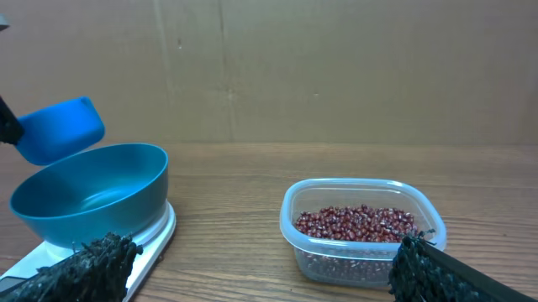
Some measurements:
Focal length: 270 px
Question: If the scale located at <154, 237> were pushed to the left in the image, would it end up nearer the photo's centre?
Answer: no

Question: Starting from the middle of the photo, should the arm slide right or left to avoid the scale located at <154, 237>?
Answer: right

Question: If this photo were flipped top-to-bottom, on which side would the small blue scoop located at <51, 133> appear, left or right?
Answer: left

Question: Would cropping away the right half of the photo leave the small blue scoop located at <51, 133> in it?
Answer: yes

Question: If the robot turned its wrist camera as little as possible so that the bowl located at <94, 195> ended up dead centre, would it turn right or left?
Answer: left

